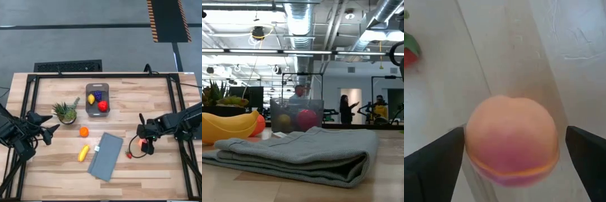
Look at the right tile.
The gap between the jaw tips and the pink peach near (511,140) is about 20 millimetres.
